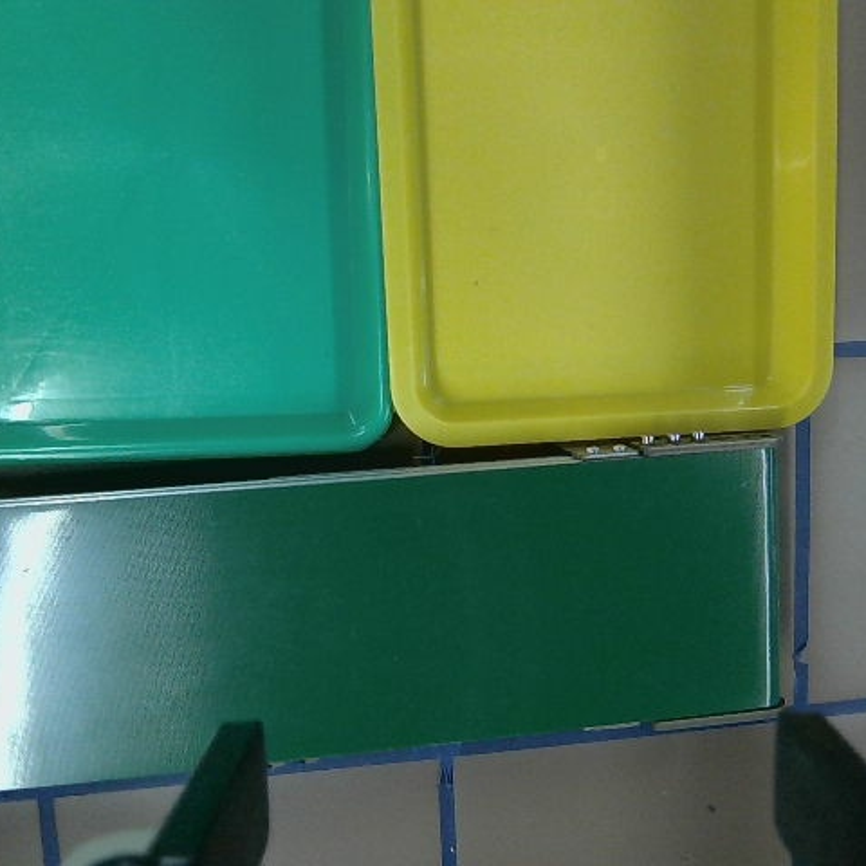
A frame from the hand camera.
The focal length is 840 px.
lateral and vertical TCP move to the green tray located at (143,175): left: 0.185 m, then up: 0.166 m
